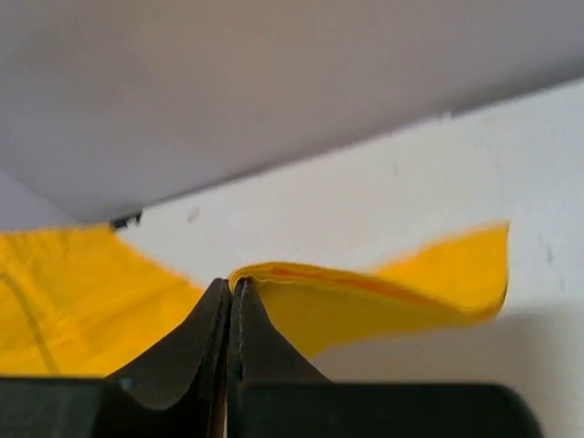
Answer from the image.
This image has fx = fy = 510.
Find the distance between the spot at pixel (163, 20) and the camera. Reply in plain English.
Estimated at 64.4 cm.
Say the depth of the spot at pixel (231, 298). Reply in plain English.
Approximately 12.5 cm.
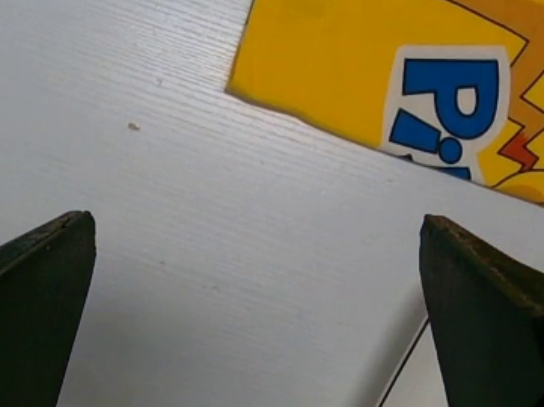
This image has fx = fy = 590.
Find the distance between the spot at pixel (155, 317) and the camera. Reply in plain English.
Estimated at 34.6 cm.
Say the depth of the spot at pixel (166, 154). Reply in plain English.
Approximately 34.1 cm.
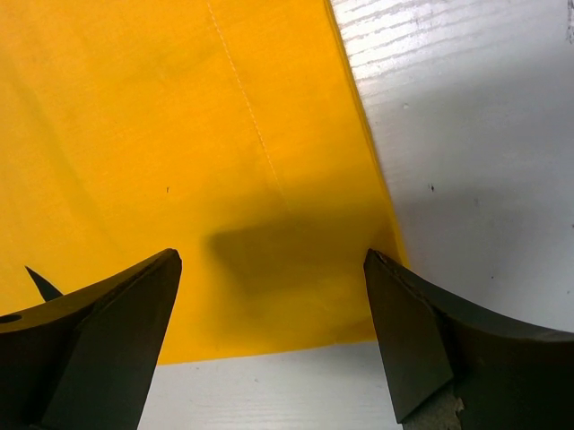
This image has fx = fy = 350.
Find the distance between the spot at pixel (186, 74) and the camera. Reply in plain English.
Estimated at 14.3 cm.
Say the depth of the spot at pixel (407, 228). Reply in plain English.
Approximately 14.0 cm.
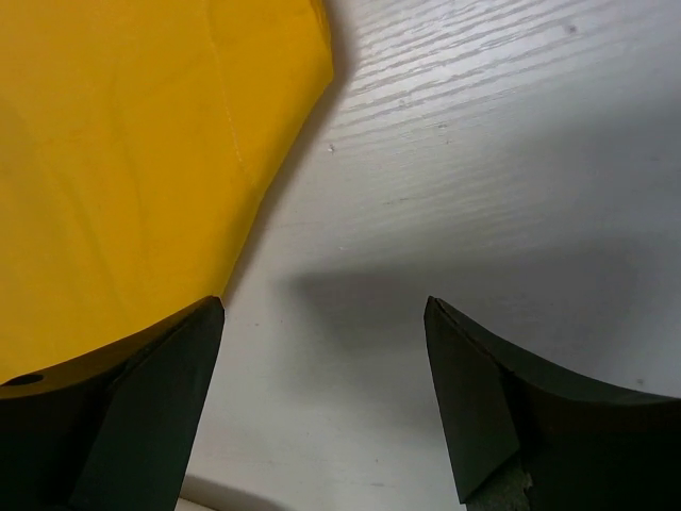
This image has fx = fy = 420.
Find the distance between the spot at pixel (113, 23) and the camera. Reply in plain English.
Estimated at 16.4 cm.
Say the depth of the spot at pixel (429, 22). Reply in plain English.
Approximately 12.4 cm.
